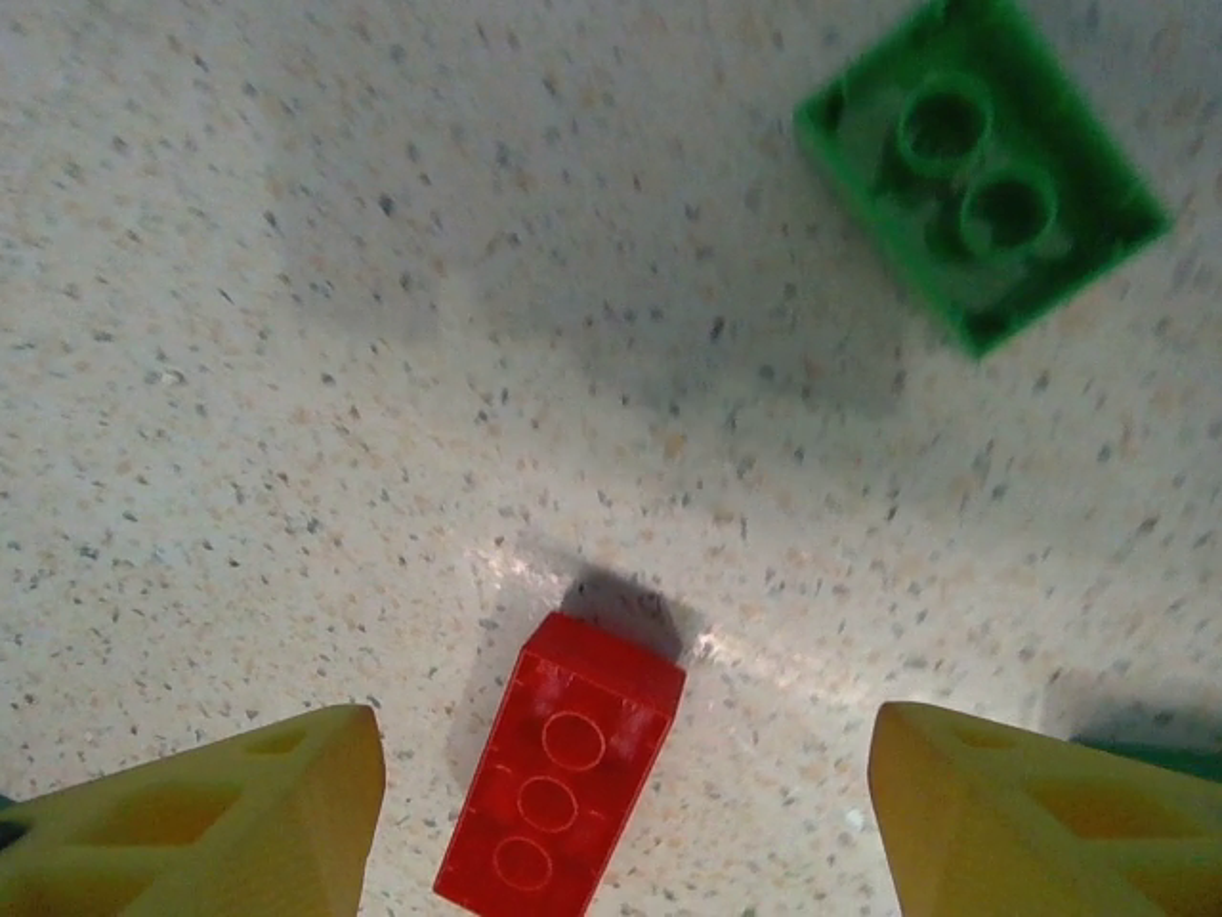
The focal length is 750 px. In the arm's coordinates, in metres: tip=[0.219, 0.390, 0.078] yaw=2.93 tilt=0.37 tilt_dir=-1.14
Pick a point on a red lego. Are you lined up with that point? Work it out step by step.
Red lego: at (592, 698)
Going straight down, the gripper lands at: (694, 583)
Error right in the picture ≈ -0.017 m
Error up in the picture ≈ -0.017 m
Picture right, in the arm's axes = (cos(yaw), sin(yaw)) = (cos(2.93), sin(2.93)) = (-0.978, 0.210)
Picture up, in the arm's axes = (-sin(yaw), cos(yaw)) = (-0.210, -0.978)
Move = error right × picture right + error up × picture up = -0.017 × (-0.978, 0.210) + (-0.017) × (-0.210, -0.978) = (0.020, 0.013) m
Target = tip + move = (0.219, 0.390) + (0.020, 0.013) = (0.239, 0.403) m
Distance to move = √(0.020² + 0.013²) = 0.024 m
Lined up (within 0.02 m)? 0.024 ≥ 0.02, so no
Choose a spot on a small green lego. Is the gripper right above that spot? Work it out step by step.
Small green lego: at (957, 138)
Going straight down, the gripper lands at: (694, 583)
Error right in the picture ≈ 0.042 m
Error up in the picture ≈ 0.080 m
Picture right, in the arm's axes = (cos(yaw), sin(yaw)) = (cos(2.93), sin(2.93)) = (-0.978, 0.210)
Picture up, in the arm's axes = (-sin(yaw), cos(yaw)) = (-0.210, -0.978)
Move = error right × picture right + error up × picture up = 0.042 × (-0.978, 0.210) + 0.080 × (-0.210, -0.978) = (-0.058, -0.069) m
Target = tip + move = (0.219, 0.390) + (-0.058, -0.069) = (0.161, 0.321) m
Distance to move = √((-0.058)² + (-0.069)²) = 0.090 m
Lined up (within 0.02 m)? 0.090 ≥ 0.02, so no
